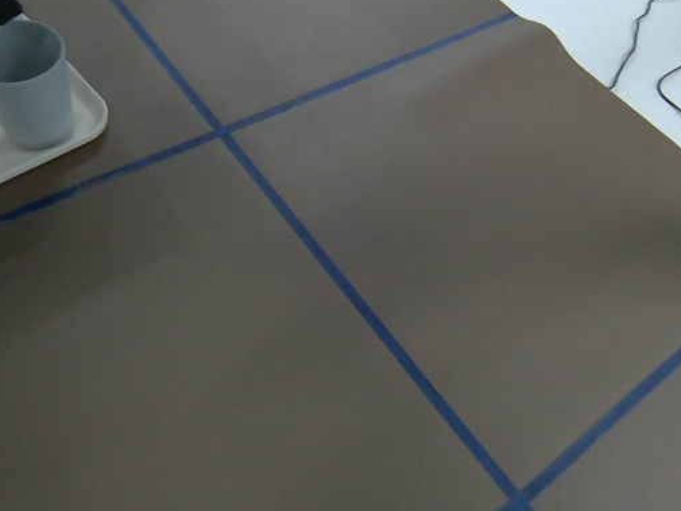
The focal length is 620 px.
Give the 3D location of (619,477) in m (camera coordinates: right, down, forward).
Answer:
(0.201, 0.160, 0.444)

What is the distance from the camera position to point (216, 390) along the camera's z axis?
44.4 cm

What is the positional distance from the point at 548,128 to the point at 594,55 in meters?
0.337

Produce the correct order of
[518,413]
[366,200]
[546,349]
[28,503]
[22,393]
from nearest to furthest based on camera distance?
1. [28,503]
2. [22,393]
3. [518,413]
4. [546,349]
5. [366,200]

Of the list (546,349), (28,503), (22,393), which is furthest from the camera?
(546,349)

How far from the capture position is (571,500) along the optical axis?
0.430 m

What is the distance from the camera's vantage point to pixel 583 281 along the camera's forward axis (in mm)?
538

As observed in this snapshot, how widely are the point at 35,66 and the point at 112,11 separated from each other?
0.552 feet

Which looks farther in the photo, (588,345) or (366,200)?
(366,200)

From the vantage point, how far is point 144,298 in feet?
1.569

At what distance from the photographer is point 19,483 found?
1.294 ft

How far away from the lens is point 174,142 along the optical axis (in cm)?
57.0

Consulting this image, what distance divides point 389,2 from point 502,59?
5.87 inches

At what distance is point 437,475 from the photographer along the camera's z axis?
429 mm

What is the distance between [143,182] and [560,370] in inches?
14.91

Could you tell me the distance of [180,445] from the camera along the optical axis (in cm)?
41.9

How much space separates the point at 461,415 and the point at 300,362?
126 mm

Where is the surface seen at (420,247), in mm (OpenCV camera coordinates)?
(69, -7, 538)

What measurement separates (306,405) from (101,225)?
225 mm

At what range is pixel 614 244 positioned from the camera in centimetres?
56.6

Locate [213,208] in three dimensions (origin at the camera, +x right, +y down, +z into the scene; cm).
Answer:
(-10.8, -4.0, 53.4)

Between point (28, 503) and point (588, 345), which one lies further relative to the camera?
point (588, 345)

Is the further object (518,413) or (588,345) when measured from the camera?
(588,345)
